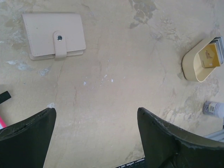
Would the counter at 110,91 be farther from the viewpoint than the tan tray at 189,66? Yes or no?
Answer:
no
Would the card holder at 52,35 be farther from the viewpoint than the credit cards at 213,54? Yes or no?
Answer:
no
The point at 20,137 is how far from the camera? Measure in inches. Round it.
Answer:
3 inches
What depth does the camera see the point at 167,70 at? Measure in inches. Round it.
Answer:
19 inches
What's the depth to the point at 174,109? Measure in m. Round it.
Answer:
0.51 meters
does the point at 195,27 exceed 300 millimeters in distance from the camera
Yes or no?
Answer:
yes
